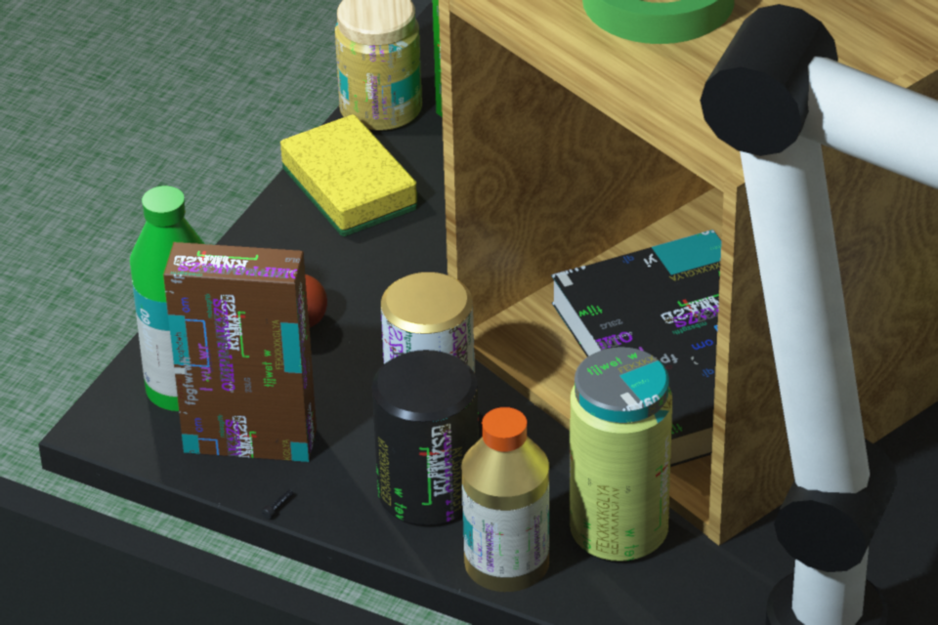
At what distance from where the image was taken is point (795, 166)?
5.843ft

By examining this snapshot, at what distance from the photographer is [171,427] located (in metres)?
2.230

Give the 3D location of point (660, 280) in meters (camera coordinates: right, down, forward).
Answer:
(0.146, -0.024, 2.284)

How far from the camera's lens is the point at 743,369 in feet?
6.653

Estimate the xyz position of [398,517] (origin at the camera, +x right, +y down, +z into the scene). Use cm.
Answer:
(-5.1, 14.7, 214.6)

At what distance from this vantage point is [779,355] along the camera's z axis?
1880 mm

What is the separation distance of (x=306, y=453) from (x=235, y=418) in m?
0.059

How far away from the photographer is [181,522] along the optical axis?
10.855ft

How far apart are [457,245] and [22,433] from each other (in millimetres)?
1312

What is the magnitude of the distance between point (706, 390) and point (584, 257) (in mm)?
200

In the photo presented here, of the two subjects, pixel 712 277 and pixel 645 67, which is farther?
pixel 712 277

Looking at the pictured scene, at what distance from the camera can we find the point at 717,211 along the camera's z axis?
239.1 centimetres

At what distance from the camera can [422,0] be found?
12.644ft

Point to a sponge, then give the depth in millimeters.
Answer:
(349,175), 2407 millimeters

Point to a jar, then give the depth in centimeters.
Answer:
(620, 453), 204.0 centimeters

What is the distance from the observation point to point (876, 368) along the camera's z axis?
7.052 ft

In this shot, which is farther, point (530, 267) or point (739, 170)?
point (530, 267)

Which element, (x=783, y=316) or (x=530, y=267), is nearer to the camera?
(x=783, y=316)

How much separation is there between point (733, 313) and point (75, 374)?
1.642 metres
